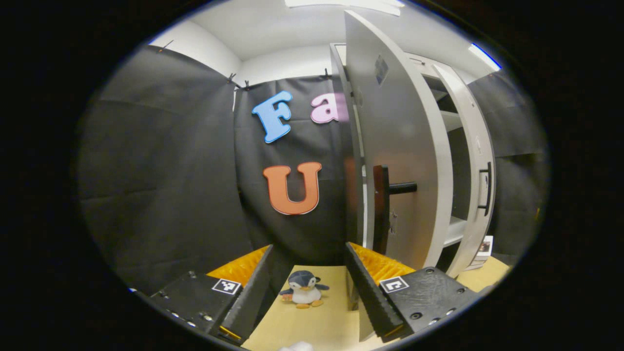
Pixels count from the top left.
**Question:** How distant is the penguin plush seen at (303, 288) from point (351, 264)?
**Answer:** about 49.8 cm

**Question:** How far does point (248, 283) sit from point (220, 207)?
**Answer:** about 73.5 cm

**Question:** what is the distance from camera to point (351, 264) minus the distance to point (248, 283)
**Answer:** about 4.2 cm

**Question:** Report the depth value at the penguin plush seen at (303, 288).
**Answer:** about 43.1 cm

